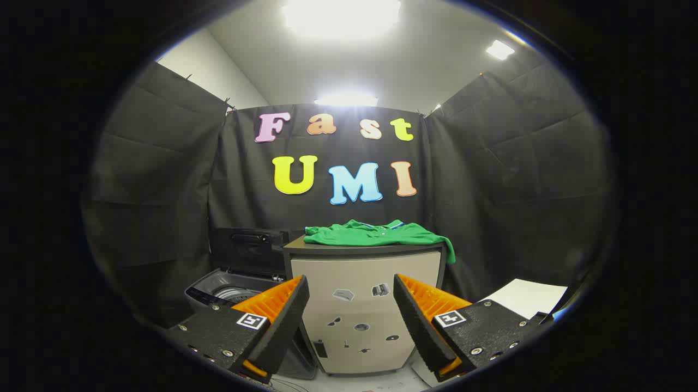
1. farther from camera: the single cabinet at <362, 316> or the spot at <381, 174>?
The spot at <381, 174>.
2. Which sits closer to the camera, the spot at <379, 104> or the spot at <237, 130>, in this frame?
The spot at <237, 130>.
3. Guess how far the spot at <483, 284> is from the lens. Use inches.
28 inches.
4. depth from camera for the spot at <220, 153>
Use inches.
39 inches.
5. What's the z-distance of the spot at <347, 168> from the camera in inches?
49 inches.
